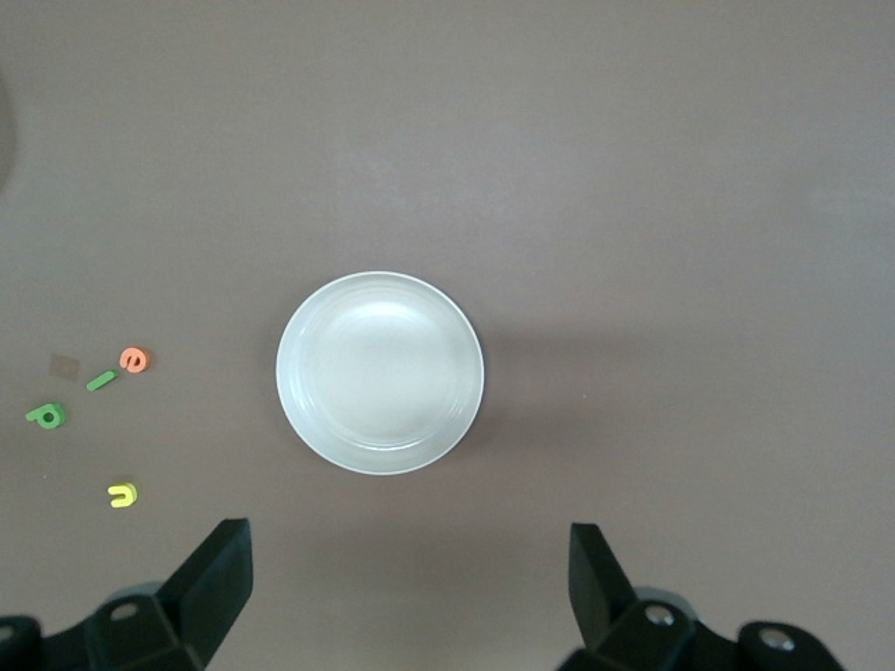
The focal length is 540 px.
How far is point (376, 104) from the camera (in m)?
0.50
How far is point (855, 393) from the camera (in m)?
0.53
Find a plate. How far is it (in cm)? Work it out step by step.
Position in the image: (381, 364)
Edge pixels: (277, 373), (483, 373)
Apparent span = 483 − 277 = 206 px
Real span ≈ 19.6 cm
Distance = focal length × real span / apparent span = 540 × 19.6 / 206 = 51.4 cm
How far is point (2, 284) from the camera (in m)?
0.53
